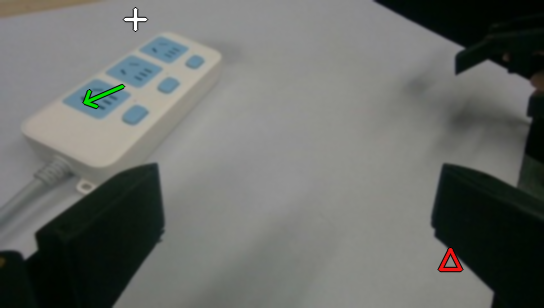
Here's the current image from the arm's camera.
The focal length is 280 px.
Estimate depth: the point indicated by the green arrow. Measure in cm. 20.4cm
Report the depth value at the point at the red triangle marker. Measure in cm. 22.4cm
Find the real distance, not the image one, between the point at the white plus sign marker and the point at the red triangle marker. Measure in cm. 41.1cm
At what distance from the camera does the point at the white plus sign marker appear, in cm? 33.3cm
